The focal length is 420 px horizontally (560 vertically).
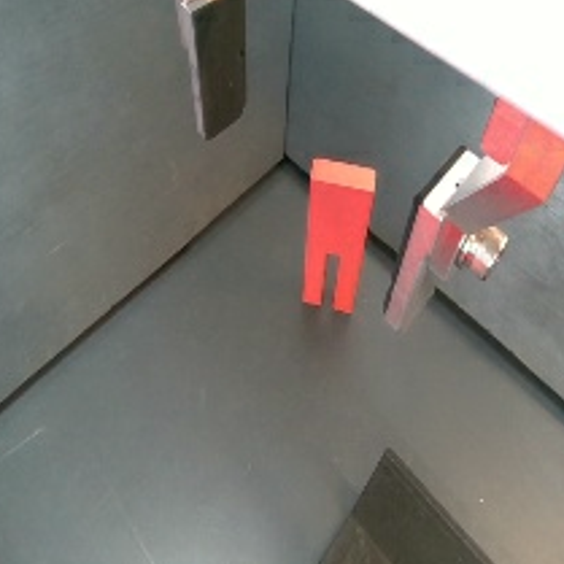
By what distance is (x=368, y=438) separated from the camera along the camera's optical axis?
0.956 feet

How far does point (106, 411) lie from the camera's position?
298mm

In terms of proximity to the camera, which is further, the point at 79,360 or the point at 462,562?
the point at 79,360

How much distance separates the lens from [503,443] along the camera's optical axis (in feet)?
0.952

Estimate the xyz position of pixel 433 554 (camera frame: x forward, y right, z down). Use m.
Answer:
(0.236, 0.085, 0.115)

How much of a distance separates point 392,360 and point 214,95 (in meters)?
0.235

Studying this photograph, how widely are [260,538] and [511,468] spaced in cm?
17.0

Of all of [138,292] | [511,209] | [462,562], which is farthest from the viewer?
[138,292]

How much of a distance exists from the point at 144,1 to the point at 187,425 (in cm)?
25.0

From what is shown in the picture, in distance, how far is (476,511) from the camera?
0.885ft

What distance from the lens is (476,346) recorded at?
0.325 metres

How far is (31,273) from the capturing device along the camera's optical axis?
0.298 metres

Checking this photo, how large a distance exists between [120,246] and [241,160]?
12.3 centimetres

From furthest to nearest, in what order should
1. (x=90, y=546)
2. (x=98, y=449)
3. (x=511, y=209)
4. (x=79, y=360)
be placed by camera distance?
(x=79, y=360) > (x=98, y=449) > (x=90, y=546) > (x=511, y=209)

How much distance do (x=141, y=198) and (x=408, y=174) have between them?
0.218 metres

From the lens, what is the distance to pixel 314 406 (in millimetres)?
302

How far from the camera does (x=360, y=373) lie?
314 mm

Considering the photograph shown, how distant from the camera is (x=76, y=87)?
0.310 m

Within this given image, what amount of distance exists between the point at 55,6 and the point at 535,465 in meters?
0.413

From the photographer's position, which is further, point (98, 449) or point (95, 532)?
point (98, 449)

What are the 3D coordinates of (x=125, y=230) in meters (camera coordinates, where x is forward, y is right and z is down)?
(0.332, -0.124, -0.030)

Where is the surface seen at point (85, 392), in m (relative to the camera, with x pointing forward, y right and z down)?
(0.304, -0.144, 0.061)

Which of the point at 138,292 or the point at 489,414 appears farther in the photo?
the point at 138,292
